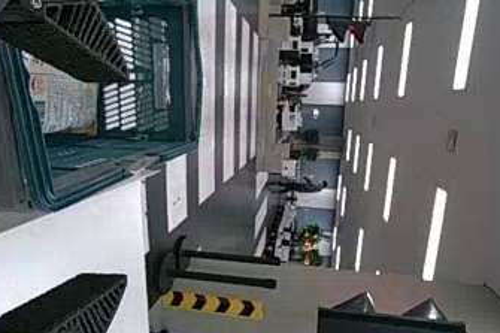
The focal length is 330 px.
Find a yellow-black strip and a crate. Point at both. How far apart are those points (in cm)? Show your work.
Yellow-black strip: at (181, 300), depth: about 252.0 cm
Crate: at (161, 27), depth: about 43.9 cm
Difference across the image: about 124.1 cm
Depth difference = 252.0 - 43.9 = 208.1 cm
Total distance = sqrt(difference across the image^2 + depth difference^2) = sqrt(124.1^2 + 208.1^2) = 242.3 cm
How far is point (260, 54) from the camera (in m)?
6.204
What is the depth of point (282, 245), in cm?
963.9
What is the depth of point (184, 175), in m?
2.836
